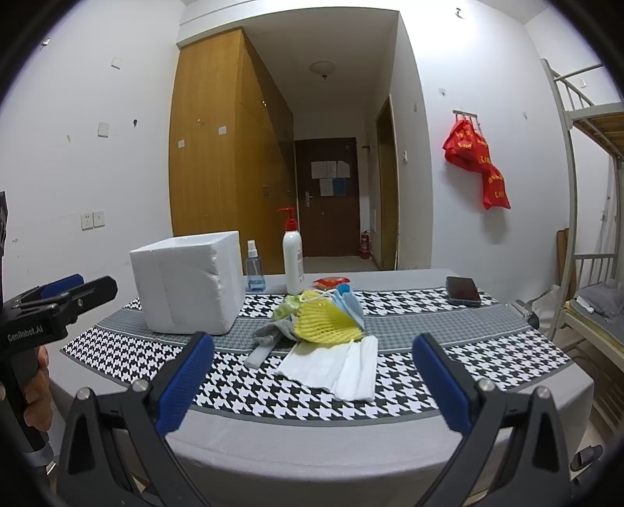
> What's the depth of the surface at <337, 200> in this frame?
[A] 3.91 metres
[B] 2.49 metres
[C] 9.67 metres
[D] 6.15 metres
A
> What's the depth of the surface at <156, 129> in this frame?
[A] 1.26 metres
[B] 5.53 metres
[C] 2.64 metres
A
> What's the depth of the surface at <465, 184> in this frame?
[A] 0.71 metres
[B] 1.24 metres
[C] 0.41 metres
B
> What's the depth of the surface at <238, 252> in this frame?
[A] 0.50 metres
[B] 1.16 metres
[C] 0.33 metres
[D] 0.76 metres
A
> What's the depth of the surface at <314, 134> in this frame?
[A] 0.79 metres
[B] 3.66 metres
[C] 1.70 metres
B
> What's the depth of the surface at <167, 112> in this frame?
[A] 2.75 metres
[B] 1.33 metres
B
